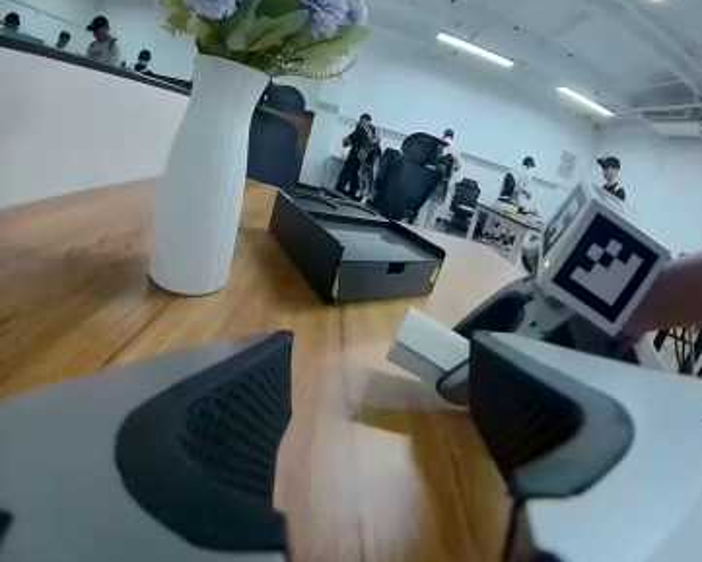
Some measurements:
[INFO] real distance the spot at pixel (x=619, y=129) to the spot at pixel (x=210, y=137): 22.6 feet
[INFO] depth to the spot at pixel (x=436, y=86): 13.6 feet
[INFO] less depth (the spot at pixel (x=142, y=156) vs the spot at pixel (x=545, y=84)): The spot at pixel (x=142, y=156)
